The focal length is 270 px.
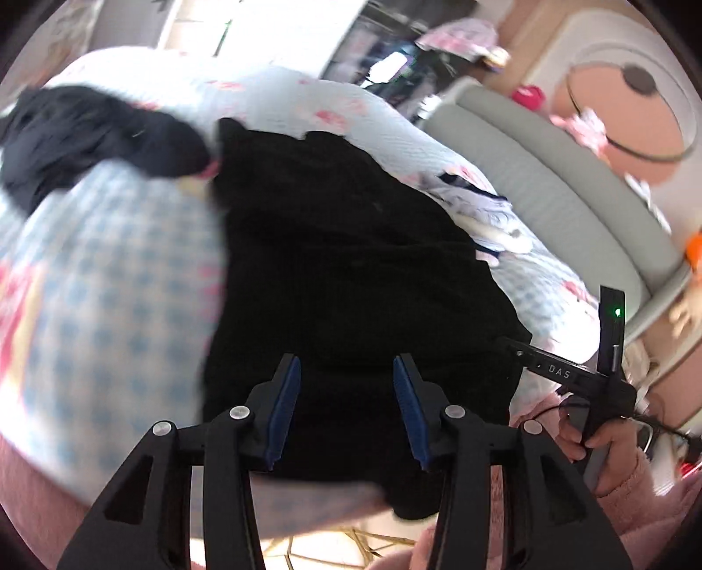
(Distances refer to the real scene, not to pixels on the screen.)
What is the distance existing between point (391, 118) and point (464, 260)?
0.866m

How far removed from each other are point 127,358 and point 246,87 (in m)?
0.837

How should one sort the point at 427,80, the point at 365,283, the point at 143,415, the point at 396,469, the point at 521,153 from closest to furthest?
the point at 143,415 < the point at 396,469 < the point at 365,283 < the point at 521,153 < the point at 427,80

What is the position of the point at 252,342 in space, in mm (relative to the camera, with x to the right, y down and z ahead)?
(-66, 35, 177)

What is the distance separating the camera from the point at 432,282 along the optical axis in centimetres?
27.9

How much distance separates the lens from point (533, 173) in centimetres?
82.5

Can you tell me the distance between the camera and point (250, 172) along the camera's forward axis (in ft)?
1.083

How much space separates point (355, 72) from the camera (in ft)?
4.832

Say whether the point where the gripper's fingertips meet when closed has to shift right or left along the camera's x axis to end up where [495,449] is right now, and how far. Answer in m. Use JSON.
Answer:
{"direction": "right", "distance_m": 0.045}

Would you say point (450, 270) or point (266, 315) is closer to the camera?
point (266, 315)

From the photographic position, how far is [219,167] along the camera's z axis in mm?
309

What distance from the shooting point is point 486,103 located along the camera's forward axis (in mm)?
985

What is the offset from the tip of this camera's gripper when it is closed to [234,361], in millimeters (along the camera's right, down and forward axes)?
(-75, 11, 35)

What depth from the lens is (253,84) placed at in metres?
0.633

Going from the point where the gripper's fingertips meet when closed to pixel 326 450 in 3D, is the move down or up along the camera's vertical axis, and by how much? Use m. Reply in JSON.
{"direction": "down", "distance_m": 0.072}

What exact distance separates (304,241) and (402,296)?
107 mm

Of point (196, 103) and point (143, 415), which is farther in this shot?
point (196, 103)

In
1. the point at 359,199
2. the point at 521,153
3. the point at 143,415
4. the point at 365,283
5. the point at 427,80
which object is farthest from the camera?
the point at 427,80

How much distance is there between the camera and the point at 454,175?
1.702 ft

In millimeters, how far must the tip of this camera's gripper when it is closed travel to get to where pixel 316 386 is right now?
54

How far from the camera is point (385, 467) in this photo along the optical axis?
17.3 cm

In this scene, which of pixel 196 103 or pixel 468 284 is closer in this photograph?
pixel 468 284

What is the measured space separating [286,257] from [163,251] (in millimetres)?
118

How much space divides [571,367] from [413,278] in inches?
7.04

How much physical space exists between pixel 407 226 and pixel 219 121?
427 mm

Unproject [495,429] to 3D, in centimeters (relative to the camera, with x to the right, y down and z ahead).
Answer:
(4.9, 4.5, 7.0)

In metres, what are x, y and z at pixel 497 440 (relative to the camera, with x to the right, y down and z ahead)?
(0.047, 0.047, 0.065)
